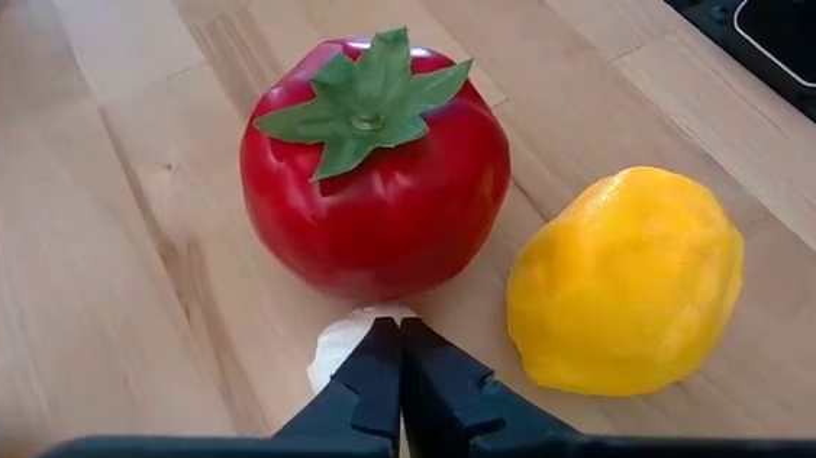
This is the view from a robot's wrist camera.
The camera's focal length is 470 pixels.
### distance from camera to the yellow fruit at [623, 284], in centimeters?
10.4 cm

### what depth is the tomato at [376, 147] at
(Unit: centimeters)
9.5 cm

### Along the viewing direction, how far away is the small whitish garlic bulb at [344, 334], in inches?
5.1 in

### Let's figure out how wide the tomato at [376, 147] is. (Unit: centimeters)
6.1 cm

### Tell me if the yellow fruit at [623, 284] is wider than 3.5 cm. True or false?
true

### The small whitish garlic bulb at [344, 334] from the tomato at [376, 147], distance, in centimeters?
5.5 cm

